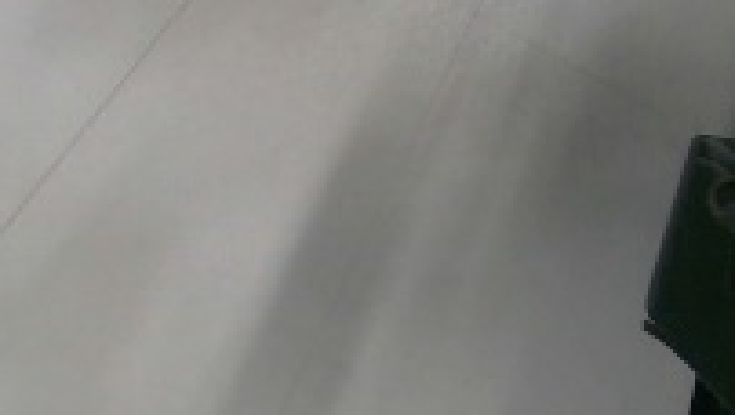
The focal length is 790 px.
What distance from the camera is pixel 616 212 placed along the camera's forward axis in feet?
0.952

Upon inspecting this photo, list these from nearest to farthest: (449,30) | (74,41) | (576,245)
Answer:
1. (74,41)
2. (576,245)
3. (449,30)

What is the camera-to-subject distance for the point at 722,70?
1.154 ft

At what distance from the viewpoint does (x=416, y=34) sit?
30.4 centimetres

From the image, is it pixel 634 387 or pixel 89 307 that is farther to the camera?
pixel 634 387

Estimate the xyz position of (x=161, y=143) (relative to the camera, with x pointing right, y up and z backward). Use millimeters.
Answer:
(-64, 20, -240)

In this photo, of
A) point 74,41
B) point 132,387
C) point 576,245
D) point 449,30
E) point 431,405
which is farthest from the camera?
point 449,30

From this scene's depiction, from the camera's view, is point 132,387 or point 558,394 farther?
point 558,394

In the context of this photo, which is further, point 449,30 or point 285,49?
point 449,30

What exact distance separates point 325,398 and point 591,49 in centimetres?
18.8

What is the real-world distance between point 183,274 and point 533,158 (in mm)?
134

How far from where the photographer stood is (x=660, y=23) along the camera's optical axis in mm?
356

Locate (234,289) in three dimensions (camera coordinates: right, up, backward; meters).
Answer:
(-0.038, -0.023, -0.223)

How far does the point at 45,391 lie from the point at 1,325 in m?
0.022

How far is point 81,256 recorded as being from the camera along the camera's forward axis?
21.1 cm

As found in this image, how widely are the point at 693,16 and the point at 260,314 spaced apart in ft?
0.802

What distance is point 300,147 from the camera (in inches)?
10.15

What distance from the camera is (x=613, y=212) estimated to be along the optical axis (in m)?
0.290

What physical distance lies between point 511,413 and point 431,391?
2.4 centimetres

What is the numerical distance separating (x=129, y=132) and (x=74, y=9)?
0.054 meters

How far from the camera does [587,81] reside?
12.63 inches

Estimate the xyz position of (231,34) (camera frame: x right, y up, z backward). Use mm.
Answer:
(-48, 60, -273)

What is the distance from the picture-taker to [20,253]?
205 millimetres
